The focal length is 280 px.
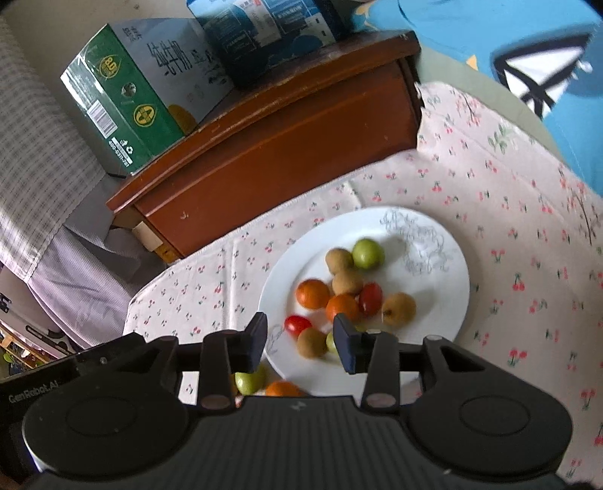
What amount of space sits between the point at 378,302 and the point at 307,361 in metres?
0.079

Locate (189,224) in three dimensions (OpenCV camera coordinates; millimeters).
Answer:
(-171, -46, 418)

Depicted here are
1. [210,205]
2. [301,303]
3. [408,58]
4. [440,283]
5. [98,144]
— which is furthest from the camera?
[98,144]

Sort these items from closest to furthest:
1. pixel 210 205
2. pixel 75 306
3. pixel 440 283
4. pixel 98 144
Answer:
pixel 440 283, pixel 210 205, pixel 75 306, pixel 98 144

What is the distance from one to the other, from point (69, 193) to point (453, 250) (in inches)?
27.85

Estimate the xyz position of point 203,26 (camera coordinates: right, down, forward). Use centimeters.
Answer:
(-19.5, -46.9, 41.4)

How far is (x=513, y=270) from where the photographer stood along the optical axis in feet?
0.636

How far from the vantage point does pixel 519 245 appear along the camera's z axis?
203 mm

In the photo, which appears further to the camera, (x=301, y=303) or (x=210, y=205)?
(x=210, y=205)

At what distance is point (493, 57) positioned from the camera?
143mm

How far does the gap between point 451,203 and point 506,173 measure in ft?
0.257

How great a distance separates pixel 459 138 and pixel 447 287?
17.8 cm

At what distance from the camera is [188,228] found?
42.2 cm

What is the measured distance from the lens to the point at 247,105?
293mm

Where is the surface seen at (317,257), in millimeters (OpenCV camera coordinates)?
(21, 4, 310)

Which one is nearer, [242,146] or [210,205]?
[242,146]

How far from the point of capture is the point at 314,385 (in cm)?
20.8

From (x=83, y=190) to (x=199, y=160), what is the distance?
40.4 cm

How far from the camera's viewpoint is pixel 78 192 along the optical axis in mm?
486

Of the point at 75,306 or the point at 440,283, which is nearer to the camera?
the point at 440,283

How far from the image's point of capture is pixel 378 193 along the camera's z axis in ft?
1.116

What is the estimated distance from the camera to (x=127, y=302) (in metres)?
0.570

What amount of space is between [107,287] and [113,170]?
1.268 feet
